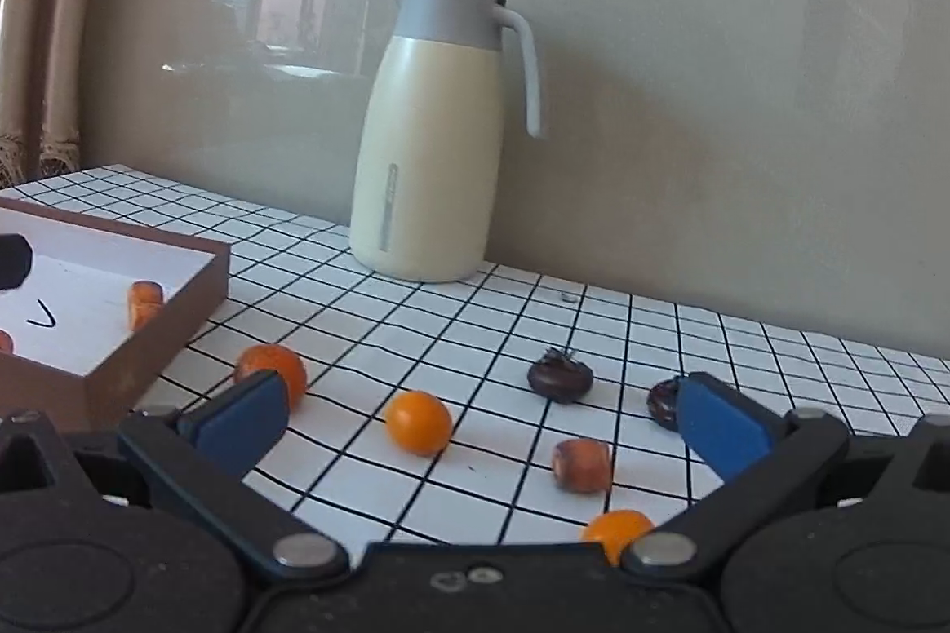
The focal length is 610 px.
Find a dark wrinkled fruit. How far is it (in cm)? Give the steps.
Pixel: (557, 376)
Edge pixels: (535, 362), (585, 394)
Size in pixels = √((585 - 535)² + (394 - 362)²) = 59 px
Physical size ≈ 4.0 cm
Distance from the camera = focal length · physical size / size in pixels = 610 · 4.0 / 59 = 41.4 cm
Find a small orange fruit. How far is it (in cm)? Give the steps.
Pixel: (417, 420)
Edge pixels: (384, 411), (450, 433)
Size in pixels = √((450 - 384)² + (433 - 411)²) = 70 px
Physical size ≈ 3.7 cm
Distance from the camera = focal length · physical size / size in pixels = 610 · 3.7 / 70 = 32.2 cm
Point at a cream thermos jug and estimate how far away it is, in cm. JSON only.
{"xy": [430, 140], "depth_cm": 52.0}
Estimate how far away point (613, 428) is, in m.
0.371
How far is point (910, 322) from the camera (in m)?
0.562
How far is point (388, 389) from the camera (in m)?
0.377
